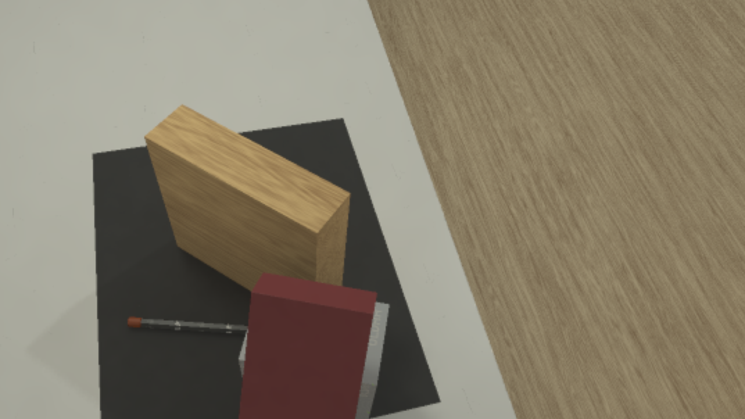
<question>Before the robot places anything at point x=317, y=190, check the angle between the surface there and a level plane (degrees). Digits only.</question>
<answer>0</answer>
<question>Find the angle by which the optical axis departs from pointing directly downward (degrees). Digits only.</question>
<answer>38</answer>
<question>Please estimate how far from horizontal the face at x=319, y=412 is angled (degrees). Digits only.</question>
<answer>55</answer>
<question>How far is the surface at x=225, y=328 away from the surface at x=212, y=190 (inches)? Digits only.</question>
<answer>6.5</answer>
